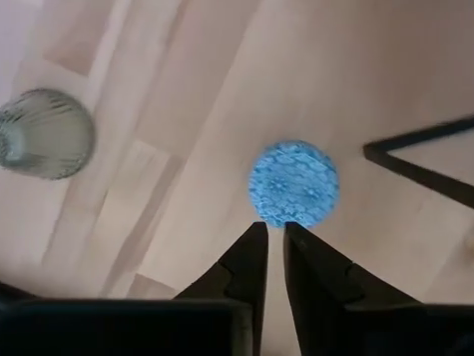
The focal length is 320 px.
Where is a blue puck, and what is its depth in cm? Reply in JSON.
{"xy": [293, 184], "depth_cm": 22.1}
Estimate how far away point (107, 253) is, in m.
0.272
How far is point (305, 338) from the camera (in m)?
0.080
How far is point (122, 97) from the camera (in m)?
0.246
